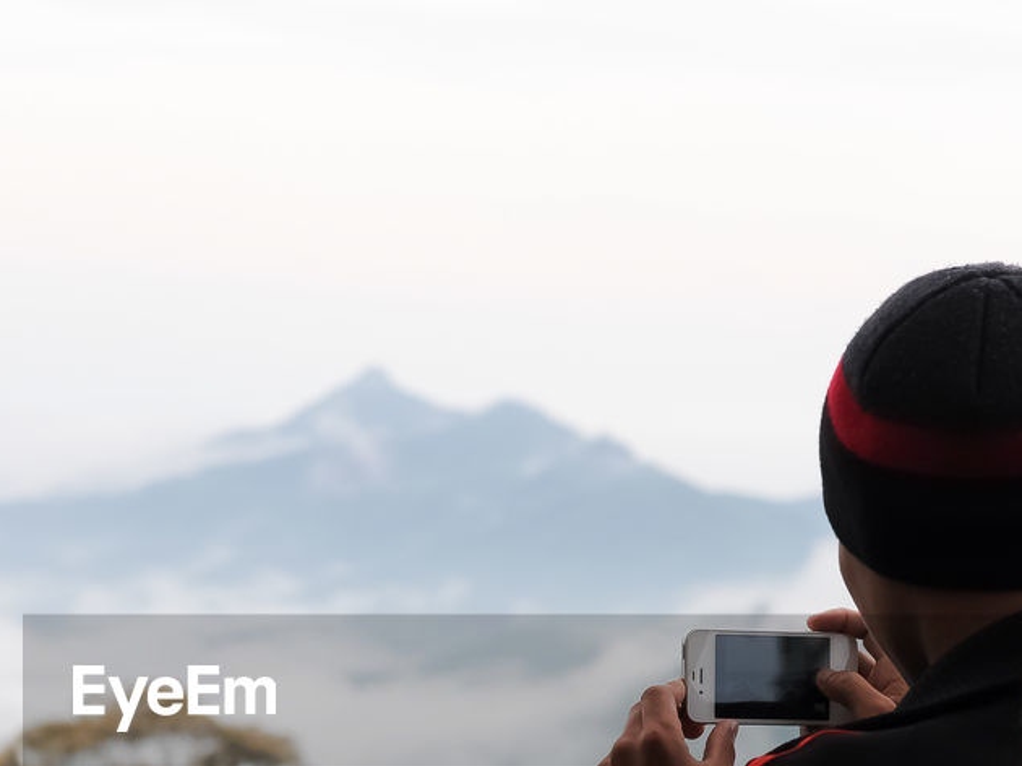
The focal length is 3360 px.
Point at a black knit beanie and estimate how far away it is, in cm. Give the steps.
Location: (948, 430)
Opposite edges: (922, 580), (977, 265)
Apparent span = √((977 − 922)² + (580 − 265)²) = 320 px
Real span ≈ 19.8 cm
Distance from the camera = focal length × real span / apparent span = 3360 × 19.8 / 320 = 207.9 cm
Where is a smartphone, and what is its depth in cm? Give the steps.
Location: (763, 674)
Opposite edges: (682, 674), (852, 667)
Apparent span = √((852 − 682)² + (674 − 667)²) = 170 px
Real span ≈ 11.8 cm
Distance from the camera = focal length × real span / apparent span = 3360 × 11.8 / 170 = 233.2 cm
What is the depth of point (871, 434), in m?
2.085
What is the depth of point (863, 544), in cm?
211.1
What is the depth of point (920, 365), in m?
2.079
